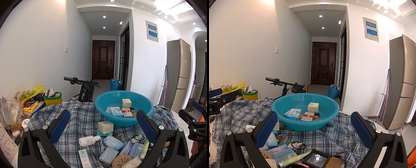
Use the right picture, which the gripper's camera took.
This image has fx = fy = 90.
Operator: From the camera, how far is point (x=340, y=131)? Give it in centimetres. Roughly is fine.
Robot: 34 cm, roughly.
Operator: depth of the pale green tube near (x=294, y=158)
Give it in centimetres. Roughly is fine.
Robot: It's roughly 18 cm from the lens.
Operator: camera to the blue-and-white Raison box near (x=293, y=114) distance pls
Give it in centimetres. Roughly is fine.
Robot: About 42 cm.
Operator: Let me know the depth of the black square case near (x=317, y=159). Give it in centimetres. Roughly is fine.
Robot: Estimated at 20 cm.
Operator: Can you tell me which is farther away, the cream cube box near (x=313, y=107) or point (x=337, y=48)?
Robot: The farther one is point (x=337, y=48).
